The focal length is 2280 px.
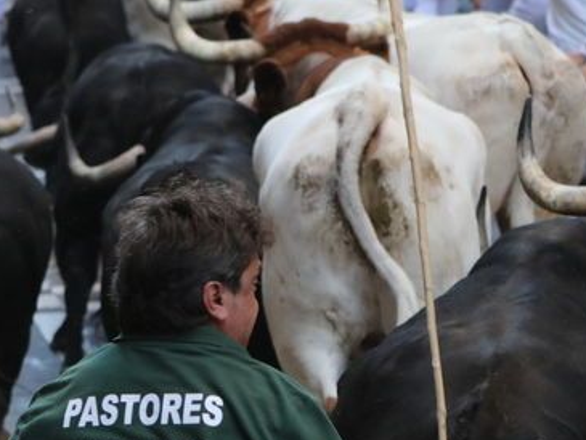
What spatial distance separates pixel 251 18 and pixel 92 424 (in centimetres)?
788

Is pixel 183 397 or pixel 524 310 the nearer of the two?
pixel 183 397

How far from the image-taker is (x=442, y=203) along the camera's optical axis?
8017mm

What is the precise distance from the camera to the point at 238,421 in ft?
13.0

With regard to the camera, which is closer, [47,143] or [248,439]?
[248,439]

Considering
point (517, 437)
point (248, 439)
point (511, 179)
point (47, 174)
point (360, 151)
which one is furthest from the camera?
point (47, 174)

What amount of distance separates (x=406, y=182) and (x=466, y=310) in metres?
1.55

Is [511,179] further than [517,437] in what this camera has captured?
Yes

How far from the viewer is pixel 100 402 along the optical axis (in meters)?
4.01

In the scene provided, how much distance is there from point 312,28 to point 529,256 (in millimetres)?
3104

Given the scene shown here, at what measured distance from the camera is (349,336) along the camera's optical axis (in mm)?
7983

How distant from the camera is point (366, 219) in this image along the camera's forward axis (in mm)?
7810

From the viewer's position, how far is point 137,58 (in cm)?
1114

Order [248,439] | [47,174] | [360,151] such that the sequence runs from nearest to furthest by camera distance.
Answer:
1. [248,439]
2. [360,151]
3. [47,174]

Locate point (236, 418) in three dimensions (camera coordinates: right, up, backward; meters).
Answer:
(-0.10, -0.34, -3.96)

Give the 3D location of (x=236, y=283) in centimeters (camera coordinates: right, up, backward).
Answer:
(-10, -11, -408)

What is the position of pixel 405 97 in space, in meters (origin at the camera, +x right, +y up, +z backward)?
(0.23, 0.25, -4.62)

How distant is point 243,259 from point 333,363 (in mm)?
3908

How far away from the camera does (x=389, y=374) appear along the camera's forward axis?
616 cm

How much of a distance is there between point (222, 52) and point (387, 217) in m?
2.37

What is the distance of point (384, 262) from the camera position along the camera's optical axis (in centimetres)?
772

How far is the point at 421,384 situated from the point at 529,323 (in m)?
0.40

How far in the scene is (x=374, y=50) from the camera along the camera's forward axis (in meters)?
9.58
